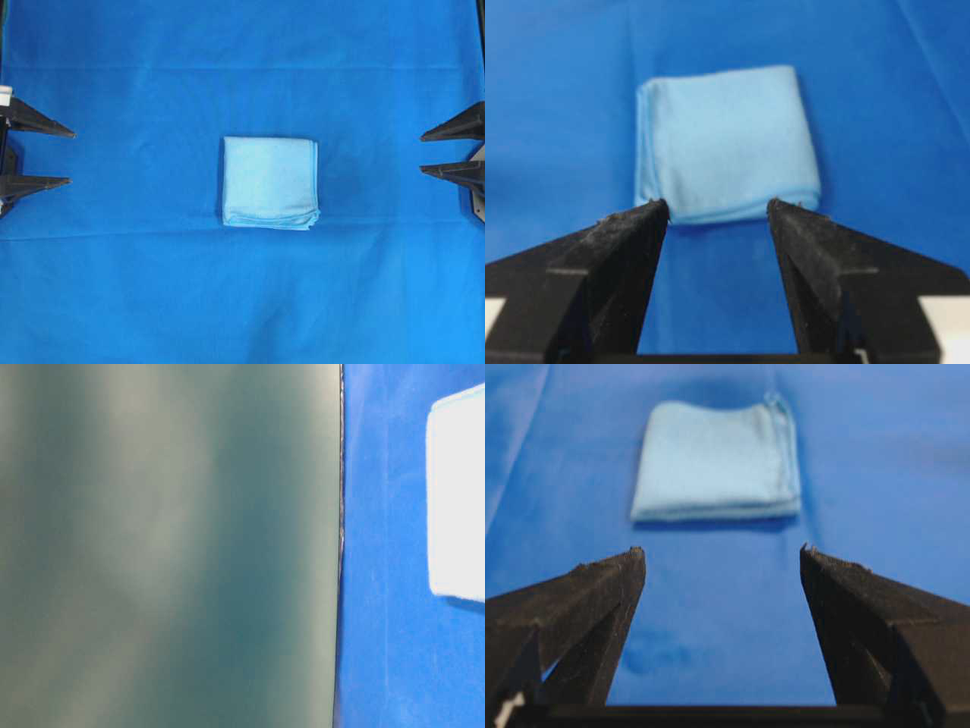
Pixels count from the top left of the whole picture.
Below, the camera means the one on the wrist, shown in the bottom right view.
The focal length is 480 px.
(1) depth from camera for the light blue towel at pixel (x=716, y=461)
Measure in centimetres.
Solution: 44.3cm
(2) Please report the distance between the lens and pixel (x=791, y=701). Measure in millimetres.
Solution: 321mm
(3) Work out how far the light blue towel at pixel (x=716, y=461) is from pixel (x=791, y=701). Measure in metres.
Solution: 0.223m
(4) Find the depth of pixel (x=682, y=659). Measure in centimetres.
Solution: 34.2cm
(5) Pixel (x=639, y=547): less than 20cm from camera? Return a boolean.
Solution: False
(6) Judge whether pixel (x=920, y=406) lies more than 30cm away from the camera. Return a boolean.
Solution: True
